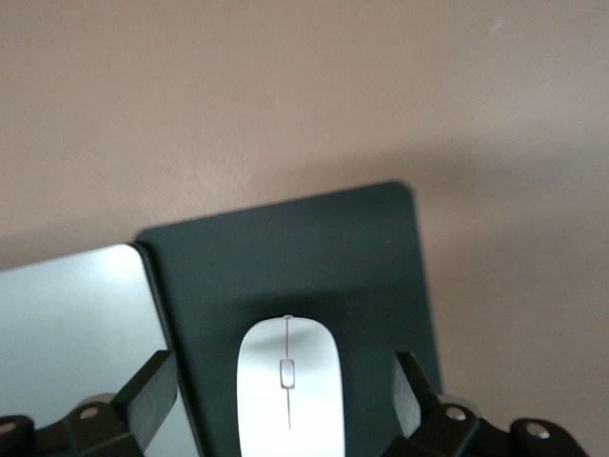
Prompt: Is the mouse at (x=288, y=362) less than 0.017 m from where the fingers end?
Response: no

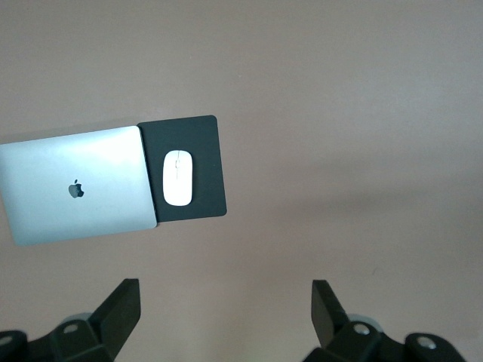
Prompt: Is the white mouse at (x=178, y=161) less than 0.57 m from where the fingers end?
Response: yes

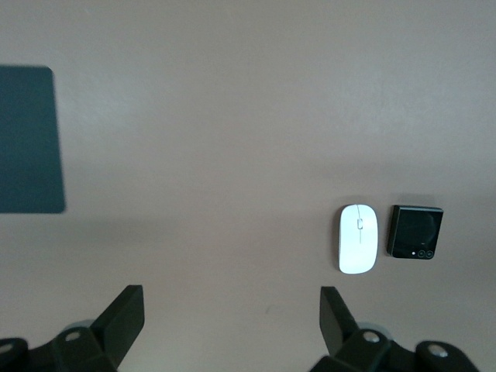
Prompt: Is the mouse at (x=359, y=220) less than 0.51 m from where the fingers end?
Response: yes

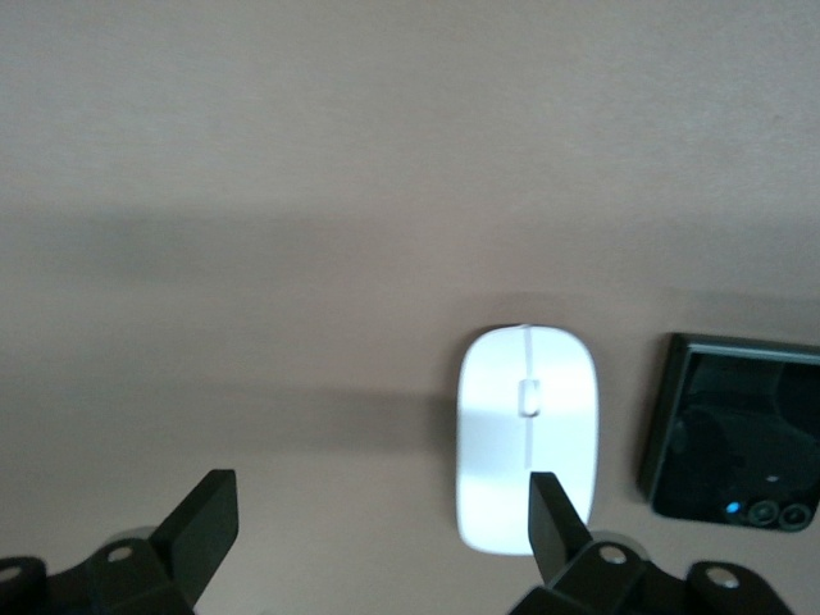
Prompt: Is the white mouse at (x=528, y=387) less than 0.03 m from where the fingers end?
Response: no

